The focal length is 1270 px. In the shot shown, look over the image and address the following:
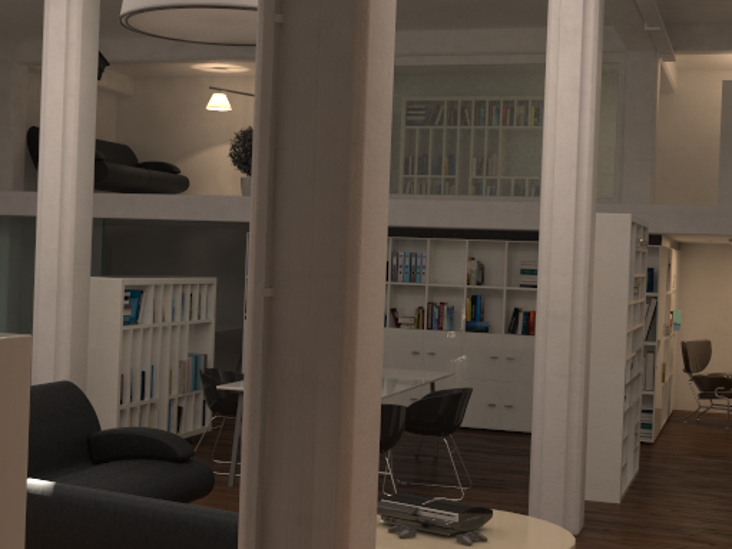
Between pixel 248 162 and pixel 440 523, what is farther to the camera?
pixel 248 162

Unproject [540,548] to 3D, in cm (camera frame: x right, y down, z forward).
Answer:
(100, 157, 735)

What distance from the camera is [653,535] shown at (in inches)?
418

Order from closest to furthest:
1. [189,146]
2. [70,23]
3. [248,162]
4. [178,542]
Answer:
[178,542]
[70,23]
[248,162]
[189,146]

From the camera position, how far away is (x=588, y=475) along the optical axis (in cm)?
1207

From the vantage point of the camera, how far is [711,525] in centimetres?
1115

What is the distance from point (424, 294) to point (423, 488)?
206 inches

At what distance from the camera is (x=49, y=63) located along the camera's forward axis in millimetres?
11792

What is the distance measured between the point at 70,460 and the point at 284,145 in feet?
19.0

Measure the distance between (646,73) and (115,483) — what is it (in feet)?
33.8

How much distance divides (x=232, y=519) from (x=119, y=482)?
379 centimetres

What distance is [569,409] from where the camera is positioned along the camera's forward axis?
10.5 meters

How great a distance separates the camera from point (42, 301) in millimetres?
11815

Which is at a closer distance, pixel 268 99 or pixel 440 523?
pixel 268 99

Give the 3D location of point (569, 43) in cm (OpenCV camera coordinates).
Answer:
(165, -187, 1040)

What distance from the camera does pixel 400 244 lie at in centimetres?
1733

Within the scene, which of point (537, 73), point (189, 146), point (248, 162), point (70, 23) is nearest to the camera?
point (70, 23)

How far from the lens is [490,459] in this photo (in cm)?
1432

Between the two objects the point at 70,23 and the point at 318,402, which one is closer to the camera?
the point at 318,402

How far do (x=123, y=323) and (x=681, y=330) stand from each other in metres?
10.5

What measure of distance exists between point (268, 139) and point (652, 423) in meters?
12.8

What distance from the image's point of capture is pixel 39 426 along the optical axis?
9.27 metres

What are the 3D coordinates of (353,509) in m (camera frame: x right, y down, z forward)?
(-0.05, 0.81, 4.41)
